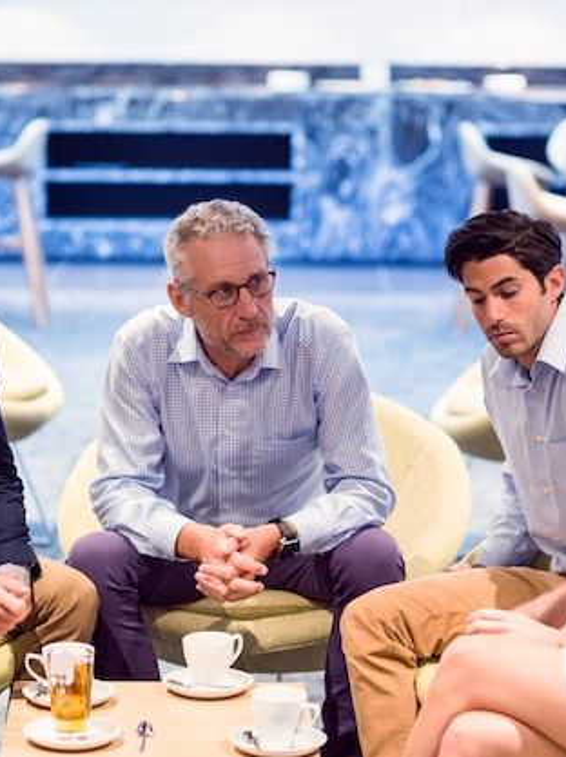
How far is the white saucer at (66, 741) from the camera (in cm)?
256.8
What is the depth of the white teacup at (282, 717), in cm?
252.9
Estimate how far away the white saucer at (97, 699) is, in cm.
278.2
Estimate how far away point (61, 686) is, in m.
2.566
